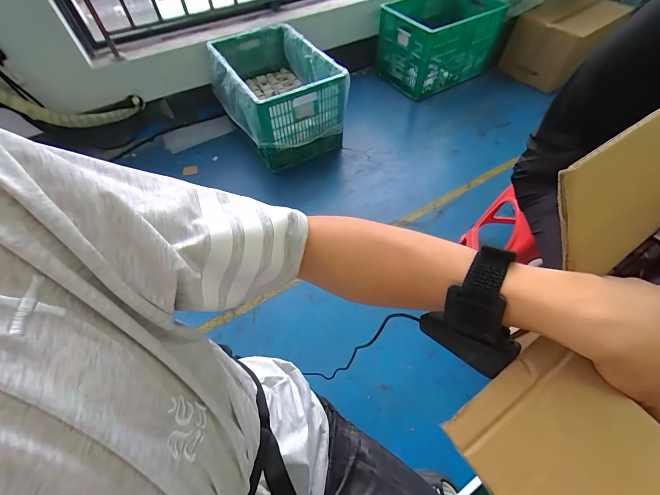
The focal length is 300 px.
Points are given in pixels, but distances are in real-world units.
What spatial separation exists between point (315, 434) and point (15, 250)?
1.398ft

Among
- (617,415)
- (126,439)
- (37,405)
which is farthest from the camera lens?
(617,415)

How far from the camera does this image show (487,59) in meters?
2.064

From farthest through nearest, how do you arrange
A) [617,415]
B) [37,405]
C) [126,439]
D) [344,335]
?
[344,335] → [617,415] → [126,439] → [37,405]

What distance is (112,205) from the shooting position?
6.64 inches

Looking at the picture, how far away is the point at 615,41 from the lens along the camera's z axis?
596mm

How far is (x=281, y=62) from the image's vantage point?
1722 mm

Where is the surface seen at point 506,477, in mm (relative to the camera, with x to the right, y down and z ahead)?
(106, 139, 179)

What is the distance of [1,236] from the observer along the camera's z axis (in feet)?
0.442

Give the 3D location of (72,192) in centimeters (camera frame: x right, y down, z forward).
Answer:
(-13.7, -2.9, 15.8)

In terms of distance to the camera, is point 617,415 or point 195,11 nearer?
point 617,415

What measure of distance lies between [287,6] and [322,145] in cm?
86.7

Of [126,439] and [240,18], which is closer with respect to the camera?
[126,439]

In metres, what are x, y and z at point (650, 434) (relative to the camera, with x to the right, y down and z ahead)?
(0.189, 0.110, 0.175)

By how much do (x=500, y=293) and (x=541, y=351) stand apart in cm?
6.2

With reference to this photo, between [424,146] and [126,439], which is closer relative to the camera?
[126,439]

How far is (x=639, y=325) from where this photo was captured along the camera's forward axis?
0.516 feet

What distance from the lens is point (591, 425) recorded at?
182 mm

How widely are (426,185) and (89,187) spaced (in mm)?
1778

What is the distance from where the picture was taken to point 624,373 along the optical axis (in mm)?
167

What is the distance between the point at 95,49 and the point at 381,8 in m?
1.640

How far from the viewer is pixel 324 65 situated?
4.671 feet

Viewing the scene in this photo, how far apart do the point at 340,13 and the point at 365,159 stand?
3.181 ft
